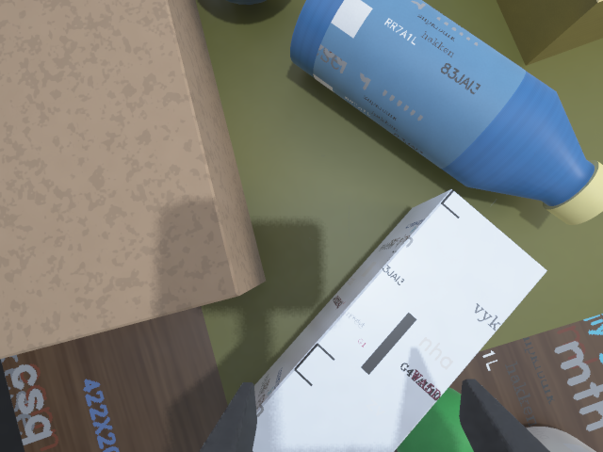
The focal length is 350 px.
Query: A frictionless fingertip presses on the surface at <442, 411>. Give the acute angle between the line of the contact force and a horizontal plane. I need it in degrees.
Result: 42°
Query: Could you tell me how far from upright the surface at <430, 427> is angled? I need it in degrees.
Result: 53°
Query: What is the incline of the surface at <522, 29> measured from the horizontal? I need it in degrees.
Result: 90°
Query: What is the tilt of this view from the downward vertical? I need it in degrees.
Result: 5°
